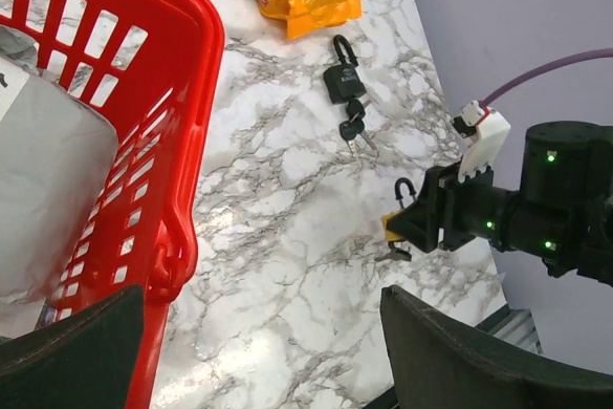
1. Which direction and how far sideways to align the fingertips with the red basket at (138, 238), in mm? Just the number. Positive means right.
-64
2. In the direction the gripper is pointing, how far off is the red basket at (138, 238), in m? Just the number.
0.050
